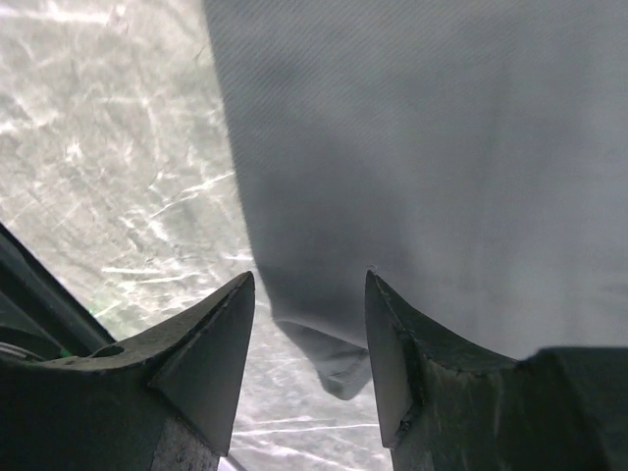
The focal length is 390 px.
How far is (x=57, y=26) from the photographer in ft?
0.380

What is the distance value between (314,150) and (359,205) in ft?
0.096

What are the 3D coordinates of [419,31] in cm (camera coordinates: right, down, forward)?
(3.0, -6.2, 11.8)

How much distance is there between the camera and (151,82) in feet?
0.411

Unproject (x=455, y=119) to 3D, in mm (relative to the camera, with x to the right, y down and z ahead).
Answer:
(47, -40, 134)

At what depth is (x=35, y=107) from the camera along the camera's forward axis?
0.423ft

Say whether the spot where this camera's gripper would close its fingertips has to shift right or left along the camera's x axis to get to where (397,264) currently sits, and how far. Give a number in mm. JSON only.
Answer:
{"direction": "right", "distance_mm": 39}

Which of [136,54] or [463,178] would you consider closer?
[136,54]

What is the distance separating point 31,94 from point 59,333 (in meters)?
0.118

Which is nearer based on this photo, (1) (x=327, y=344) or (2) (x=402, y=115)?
(2) (x=402, y=115)

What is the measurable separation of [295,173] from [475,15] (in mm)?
77

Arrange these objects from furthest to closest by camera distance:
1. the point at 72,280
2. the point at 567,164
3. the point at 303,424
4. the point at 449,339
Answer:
the point at 303,424
the point at 72,280
the point at 567,164
the point at 449,339

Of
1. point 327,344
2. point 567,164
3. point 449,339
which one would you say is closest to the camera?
point 449,339

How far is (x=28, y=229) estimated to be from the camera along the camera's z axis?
0.157 meters

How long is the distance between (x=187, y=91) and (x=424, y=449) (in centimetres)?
12.1

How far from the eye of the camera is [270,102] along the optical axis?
13.0cm

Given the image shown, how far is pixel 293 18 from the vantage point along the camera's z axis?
0.116m

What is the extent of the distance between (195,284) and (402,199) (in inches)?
3.90

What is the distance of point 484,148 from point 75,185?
0.154 metres

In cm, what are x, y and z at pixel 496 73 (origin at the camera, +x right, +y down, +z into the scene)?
(5.7, -5.3, 12.6)

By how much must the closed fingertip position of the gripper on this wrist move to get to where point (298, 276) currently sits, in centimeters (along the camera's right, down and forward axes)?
(-0.5, 0.1, 2.4)

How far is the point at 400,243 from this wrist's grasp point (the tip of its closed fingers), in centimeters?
4.4

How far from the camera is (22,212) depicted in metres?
0.152

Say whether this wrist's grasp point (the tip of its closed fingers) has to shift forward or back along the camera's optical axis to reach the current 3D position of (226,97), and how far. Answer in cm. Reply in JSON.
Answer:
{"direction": "back", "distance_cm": 2.1}

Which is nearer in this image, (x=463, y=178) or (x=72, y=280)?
(x=463, y=178)

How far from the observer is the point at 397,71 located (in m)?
0.125

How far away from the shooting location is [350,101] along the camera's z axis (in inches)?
5.12
